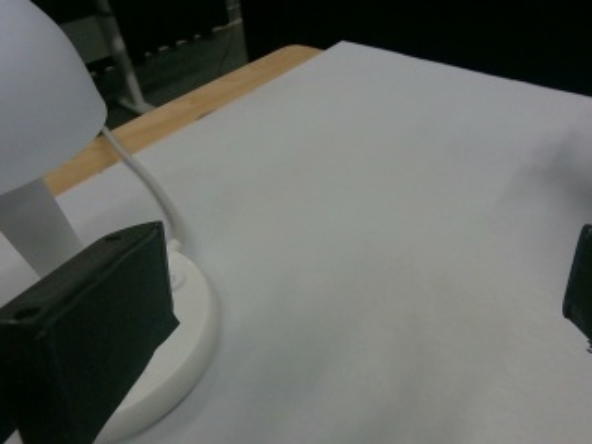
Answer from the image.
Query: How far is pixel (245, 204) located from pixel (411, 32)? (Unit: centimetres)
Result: 62.8 cm.
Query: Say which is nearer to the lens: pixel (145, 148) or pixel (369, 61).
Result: Pixel (145, 148).
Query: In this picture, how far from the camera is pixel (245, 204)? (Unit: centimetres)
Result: 34.1 cm.
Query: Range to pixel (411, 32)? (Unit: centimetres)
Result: 77.7 cm.
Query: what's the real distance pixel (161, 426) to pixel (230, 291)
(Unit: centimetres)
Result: 9.0 cm.
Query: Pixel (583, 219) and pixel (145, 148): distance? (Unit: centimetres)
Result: 40.2 cm.
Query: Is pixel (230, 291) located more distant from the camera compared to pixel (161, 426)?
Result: Yes.
